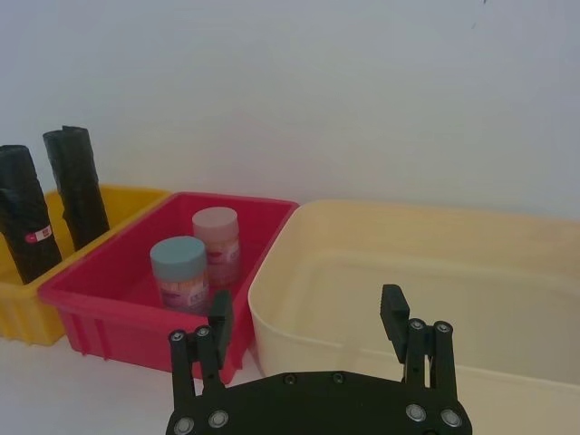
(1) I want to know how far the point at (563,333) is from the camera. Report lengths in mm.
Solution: Around 337 millimetres.
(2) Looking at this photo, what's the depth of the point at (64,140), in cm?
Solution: I'd say 39.6 centimetres.
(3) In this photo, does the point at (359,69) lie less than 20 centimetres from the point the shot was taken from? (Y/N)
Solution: N
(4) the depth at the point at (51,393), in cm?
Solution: 28.5 centimetres or so.
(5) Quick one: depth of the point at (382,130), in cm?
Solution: I'd say 45.5 centimetres.
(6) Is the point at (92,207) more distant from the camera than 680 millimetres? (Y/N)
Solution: N
